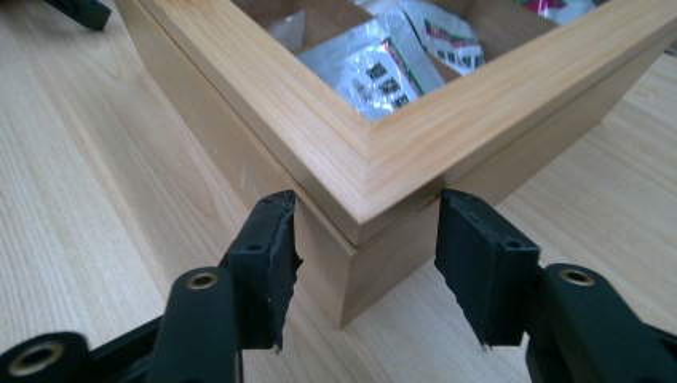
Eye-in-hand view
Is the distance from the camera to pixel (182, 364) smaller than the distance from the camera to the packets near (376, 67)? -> yep
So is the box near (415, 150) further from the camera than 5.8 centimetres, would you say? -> yep
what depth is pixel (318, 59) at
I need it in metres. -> about 0.14 metres
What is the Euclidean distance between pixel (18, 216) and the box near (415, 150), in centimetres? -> about 20 centimetres
